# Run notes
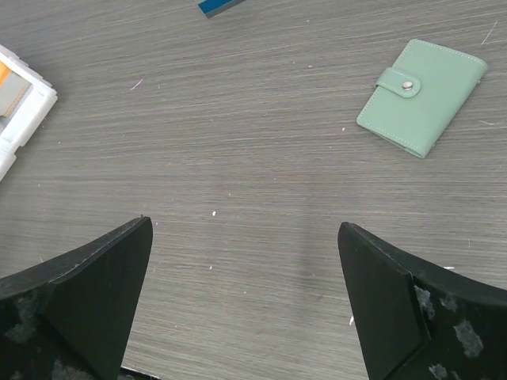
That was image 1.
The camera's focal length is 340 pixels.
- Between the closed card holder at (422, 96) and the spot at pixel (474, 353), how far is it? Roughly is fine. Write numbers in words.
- thirty-two centimetres
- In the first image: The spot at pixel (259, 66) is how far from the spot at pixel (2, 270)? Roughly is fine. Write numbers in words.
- forty-eight centimetres
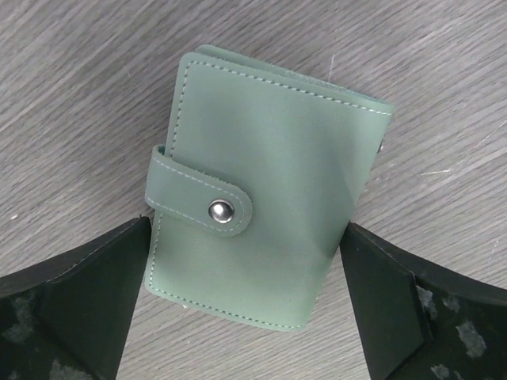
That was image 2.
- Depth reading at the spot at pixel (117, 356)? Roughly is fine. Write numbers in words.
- twelve centimetres
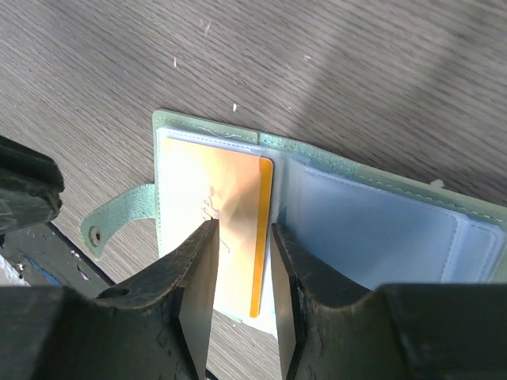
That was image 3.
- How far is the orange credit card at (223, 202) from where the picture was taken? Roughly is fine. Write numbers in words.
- sixteen centimetres
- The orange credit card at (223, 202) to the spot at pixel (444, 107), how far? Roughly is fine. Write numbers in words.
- nine centimetres
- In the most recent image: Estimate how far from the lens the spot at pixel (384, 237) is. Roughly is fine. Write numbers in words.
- twelve centimetres
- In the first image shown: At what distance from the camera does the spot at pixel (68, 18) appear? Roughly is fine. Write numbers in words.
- sixty centimetres
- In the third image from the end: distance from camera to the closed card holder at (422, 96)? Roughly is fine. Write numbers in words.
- thirty-three centimetres
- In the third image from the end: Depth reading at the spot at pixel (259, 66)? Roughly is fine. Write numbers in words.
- forty-three centimetres
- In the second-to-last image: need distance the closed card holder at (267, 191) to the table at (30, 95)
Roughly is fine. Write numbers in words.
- eleven centimetres
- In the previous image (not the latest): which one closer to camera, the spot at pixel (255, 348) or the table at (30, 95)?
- the table at (30, 95)
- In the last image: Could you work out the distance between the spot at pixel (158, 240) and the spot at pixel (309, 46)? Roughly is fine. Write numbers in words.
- thirteen centimetres
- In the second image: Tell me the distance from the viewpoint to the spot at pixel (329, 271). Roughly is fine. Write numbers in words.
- sixteen centimetres
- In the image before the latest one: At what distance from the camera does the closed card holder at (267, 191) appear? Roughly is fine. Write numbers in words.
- thirteen centimetres
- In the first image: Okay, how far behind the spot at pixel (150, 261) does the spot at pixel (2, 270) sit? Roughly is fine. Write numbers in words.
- nine centimetres
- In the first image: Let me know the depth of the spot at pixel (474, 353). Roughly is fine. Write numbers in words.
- six centimetres
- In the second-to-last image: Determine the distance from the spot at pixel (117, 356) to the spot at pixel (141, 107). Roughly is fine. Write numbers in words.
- ten centimetres
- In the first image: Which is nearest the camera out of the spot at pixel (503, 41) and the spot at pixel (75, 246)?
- the spot at pixel (503, 41)
